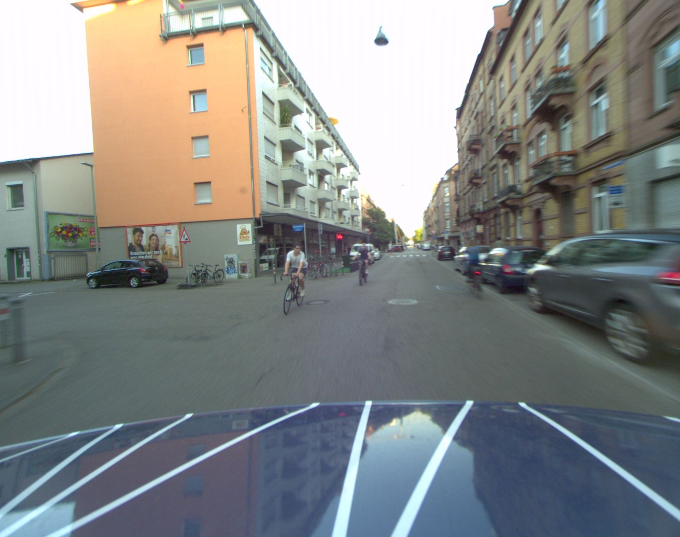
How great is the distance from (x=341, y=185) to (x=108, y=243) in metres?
22.9

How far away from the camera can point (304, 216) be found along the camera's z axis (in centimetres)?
2204

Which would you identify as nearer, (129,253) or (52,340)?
(52,340)

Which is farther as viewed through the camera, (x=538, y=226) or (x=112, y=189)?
(x=112, y=189)

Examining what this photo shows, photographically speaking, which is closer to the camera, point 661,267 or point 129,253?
point 661,267

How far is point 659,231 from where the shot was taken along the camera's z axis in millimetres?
8013

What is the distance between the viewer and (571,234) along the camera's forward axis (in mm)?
12937

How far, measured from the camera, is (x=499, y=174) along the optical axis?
22.7 meters

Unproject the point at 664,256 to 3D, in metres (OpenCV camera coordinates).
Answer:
(3.67, -0.13, 3.01)

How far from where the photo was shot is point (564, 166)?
11773 mm

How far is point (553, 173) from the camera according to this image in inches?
546

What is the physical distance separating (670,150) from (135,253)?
25296 millimetres

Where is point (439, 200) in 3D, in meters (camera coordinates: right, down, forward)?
(25.53, -17.23, 72.29)

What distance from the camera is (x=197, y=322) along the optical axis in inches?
311

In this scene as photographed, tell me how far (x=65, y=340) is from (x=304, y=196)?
1964 cm

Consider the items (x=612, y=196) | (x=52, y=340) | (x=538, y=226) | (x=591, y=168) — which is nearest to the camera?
(x=52, y=340)

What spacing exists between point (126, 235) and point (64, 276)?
8.36 metres

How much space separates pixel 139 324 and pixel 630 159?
1527cm

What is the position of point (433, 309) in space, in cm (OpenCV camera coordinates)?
(243, 105, 752)

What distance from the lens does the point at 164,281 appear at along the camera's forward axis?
672 inches

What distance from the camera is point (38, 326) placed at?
8700 millimetres

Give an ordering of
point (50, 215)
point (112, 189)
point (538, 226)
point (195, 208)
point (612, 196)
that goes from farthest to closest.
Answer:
point (50, 215), point (112, 189), point (195, 208), point (538, 226), point (612, 196)

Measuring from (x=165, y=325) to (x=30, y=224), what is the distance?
24.0 m
